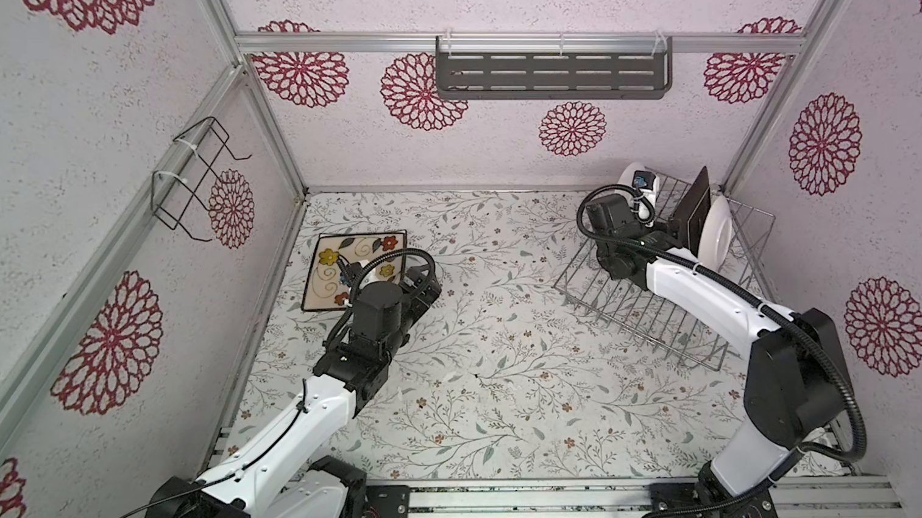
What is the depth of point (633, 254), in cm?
63.8
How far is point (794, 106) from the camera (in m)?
1.029
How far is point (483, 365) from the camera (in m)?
0.923
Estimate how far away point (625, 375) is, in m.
0.915
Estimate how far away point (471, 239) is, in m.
1.131
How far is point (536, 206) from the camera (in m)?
1.205
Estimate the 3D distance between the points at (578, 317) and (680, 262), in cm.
41.9
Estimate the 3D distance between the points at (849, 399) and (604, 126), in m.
0.846
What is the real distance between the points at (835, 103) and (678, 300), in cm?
63.7
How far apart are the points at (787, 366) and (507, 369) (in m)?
0.553
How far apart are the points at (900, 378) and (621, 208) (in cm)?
57.3
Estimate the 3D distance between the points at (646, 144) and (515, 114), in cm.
35.7
